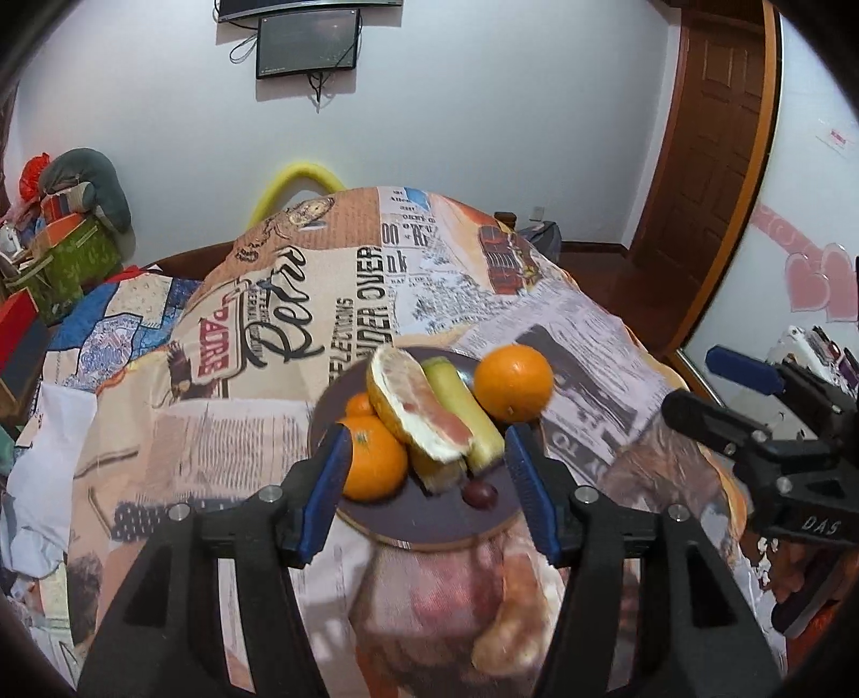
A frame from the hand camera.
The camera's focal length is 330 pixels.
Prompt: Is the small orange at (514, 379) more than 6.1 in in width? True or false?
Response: false

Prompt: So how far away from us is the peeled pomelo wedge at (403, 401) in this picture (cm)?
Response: 22.4 cm

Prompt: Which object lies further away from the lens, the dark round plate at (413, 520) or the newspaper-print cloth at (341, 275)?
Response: the newspaper-print cloth

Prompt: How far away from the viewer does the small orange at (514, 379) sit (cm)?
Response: 24.4 cm

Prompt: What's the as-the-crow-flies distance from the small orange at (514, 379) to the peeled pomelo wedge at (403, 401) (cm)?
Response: 8.5 cm

